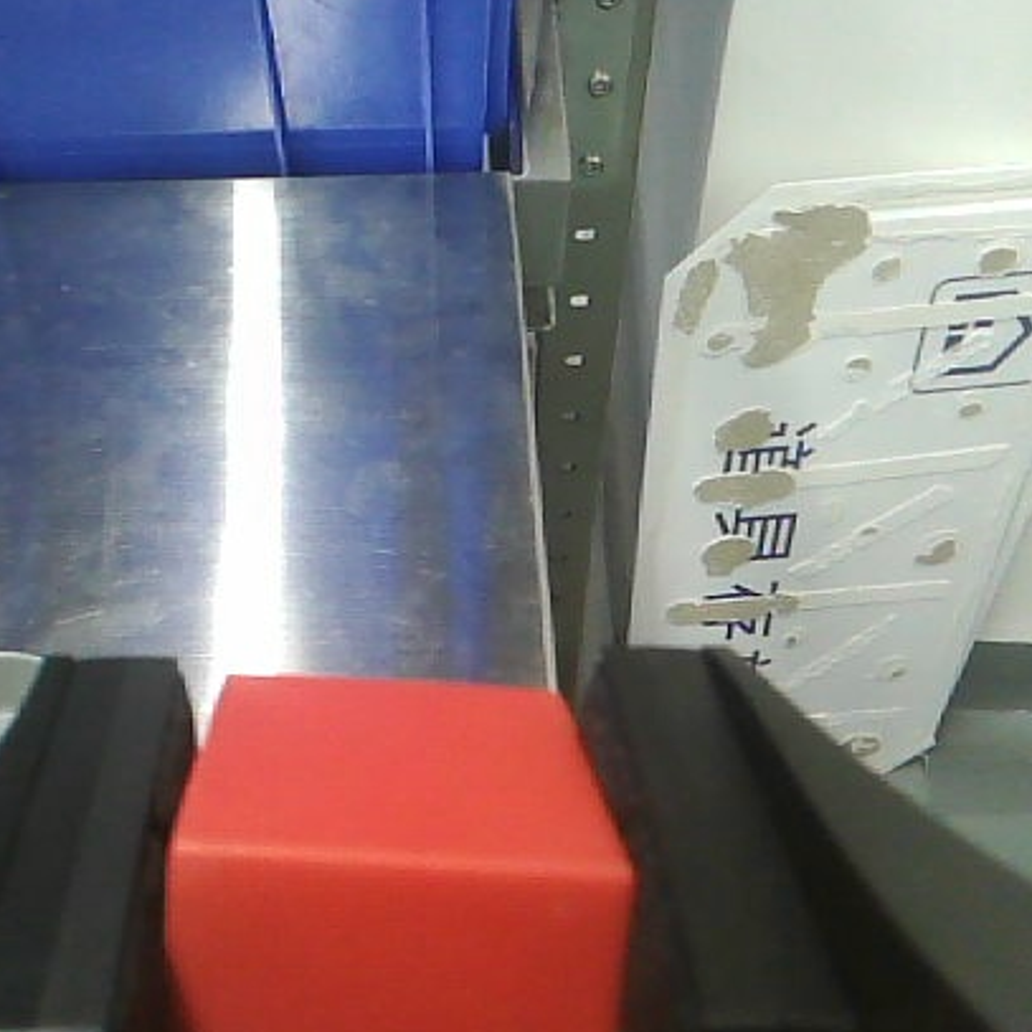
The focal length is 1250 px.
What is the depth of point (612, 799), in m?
0.10
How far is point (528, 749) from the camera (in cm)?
10.2
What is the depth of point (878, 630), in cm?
108.4
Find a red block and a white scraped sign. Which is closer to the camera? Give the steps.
Red block: pixel (404, 873), depth ≈ 8.6 cm
White scraped sign: pixel (878, 351), depth ≈ 88.6 cm
Comparison: 8.6 < 88.6
Closer: red block
